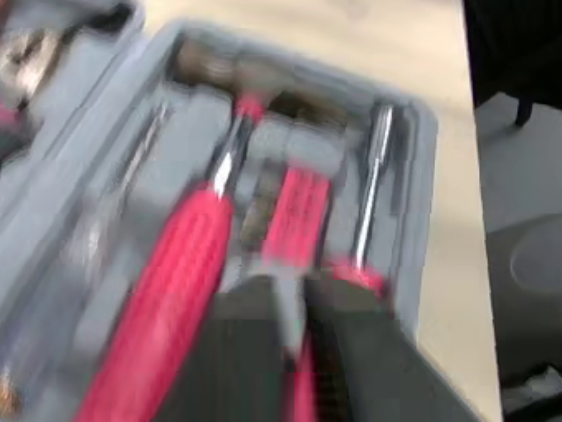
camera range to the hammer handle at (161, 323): 17.6cm
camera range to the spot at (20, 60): 23.5cm
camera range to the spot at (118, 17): 27.0cm
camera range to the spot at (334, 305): 7.8cm
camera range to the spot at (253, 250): 20.6cm
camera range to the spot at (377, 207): 23.4cm
